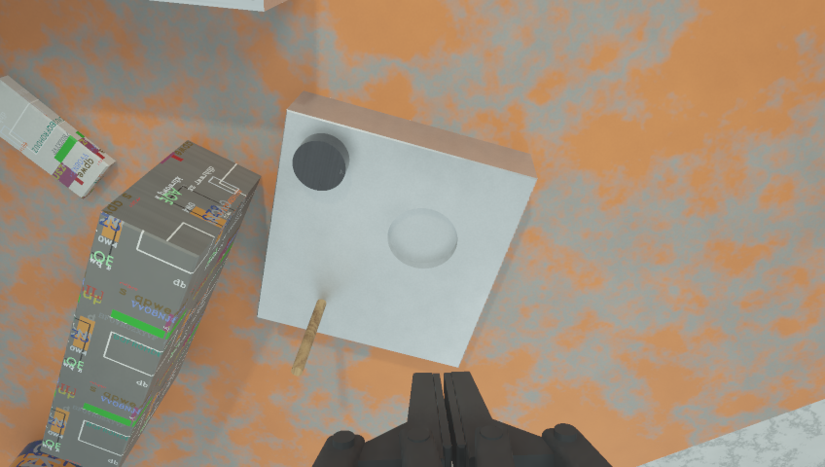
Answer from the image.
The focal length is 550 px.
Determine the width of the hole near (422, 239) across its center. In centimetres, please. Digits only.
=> 3.0
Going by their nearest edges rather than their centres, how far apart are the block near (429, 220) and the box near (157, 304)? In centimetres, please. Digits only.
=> 1.3
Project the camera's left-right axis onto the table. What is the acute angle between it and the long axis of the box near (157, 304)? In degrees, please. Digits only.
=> 62
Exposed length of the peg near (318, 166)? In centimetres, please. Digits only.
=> 0.8
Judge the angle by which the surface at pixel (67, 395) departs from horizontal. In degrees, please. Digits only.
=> 0
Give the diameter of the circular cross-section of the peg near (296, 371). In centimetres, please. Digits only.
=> 0.5
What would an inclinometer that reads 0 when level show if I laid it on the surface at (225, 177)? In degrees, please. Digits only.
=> 90
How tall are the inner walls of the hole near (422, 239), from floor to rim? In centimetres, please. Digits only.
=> 0.5
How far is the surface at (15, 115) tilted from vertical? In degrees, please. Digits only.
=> 90
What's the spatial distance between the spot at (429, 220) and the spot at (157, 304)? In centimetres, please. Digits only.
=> 11.2
